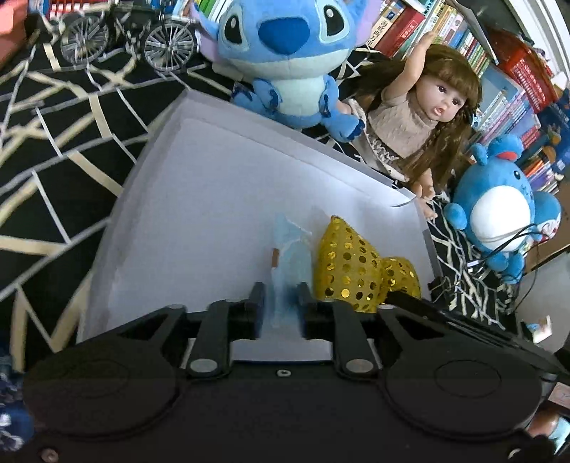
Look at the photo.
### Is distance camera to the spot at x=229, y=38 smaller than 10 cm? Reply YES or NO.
NO

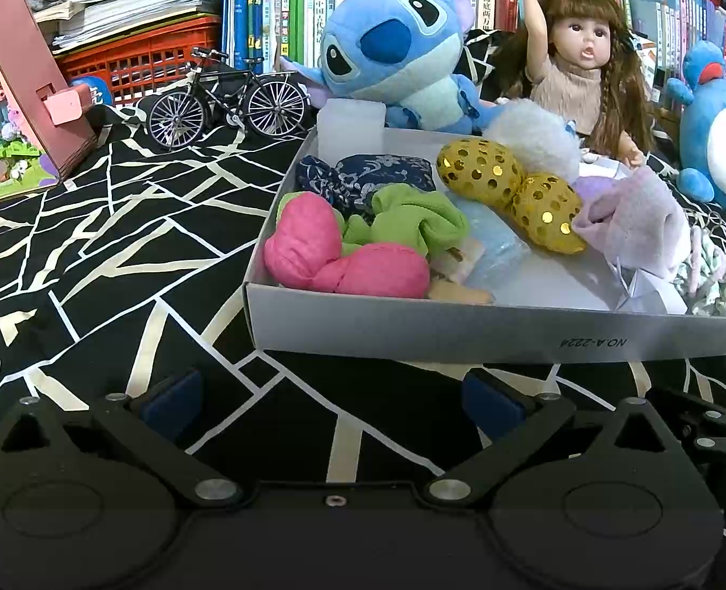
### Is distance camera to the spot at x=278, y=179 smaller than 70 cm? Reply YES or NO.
YES

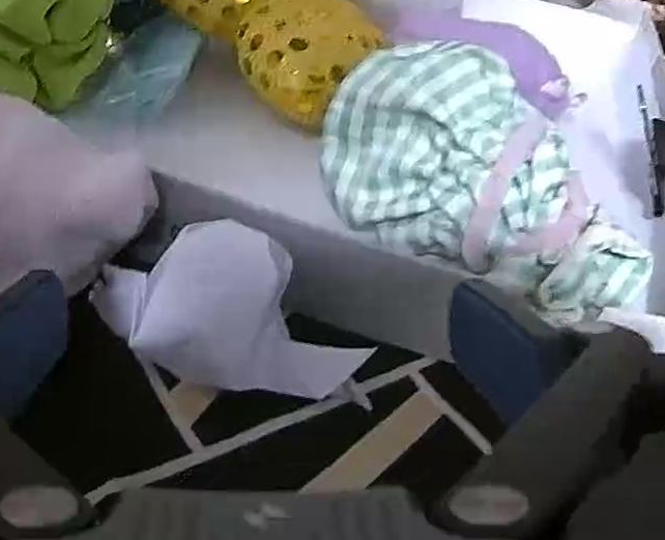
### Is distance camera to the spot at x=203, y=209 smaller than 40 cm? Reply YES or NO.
YES

